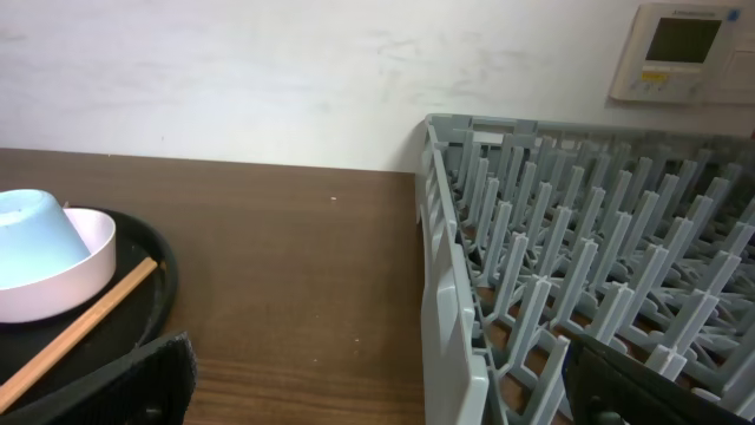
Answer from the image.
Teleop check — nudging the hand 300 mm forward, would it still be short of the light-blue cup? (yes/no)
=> no
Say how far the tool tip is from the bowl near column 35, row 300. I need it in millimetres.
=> around 335 mm
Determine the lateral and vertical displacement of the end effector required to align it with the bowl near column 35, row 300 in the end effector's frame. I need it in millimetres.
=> left: 266 mm and down: 116 mm
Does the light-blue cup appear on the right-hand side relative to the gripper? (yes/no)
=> no
